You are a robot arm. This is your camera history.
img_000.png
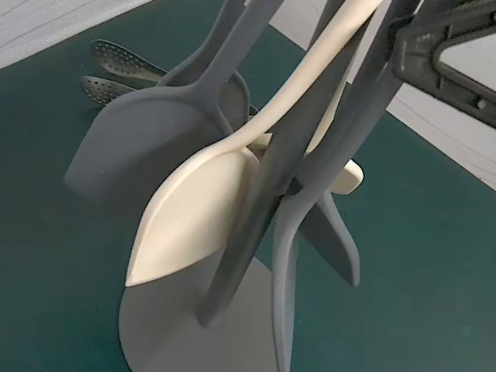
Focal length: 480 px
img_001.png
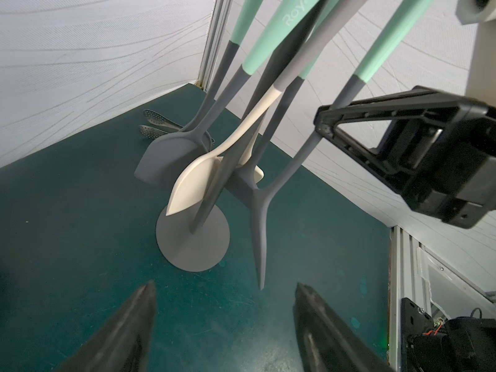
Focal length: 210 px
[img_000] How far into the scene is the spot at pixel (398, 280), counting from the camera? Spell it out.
four hundred sixty-one millimetres
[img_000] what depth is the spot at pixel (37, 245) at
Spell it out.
three hundred ninety-one millimetres
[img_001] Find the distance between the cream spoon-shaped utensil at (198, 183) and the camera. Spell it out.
two hundred sixty-two millimetres
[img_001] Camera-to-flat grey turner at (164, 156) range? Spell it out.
two hundred fifty millimetres
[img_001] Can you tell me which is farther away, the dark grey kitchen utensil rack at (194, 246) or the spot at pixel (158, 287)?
the dark grey kitchen utensil rack at (194, 246)
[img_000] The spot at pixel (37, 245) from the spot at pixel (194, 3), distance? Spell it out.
three hundred sixty-one millimetres
